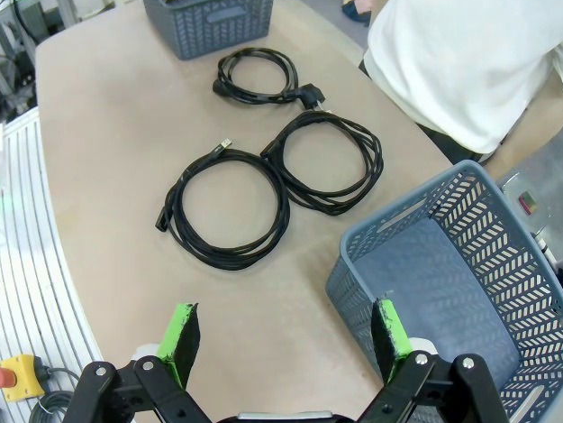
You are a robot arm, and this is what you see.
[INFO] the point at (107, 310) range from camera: 358 mm.
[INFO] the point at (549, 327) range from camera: 301 mm.
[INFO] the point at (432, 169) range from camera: 497 mm.
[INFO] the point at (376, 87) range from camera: 573 mm.
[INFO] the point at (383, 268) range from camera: 410 mm.
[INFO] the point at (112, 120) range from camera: 493 mm.
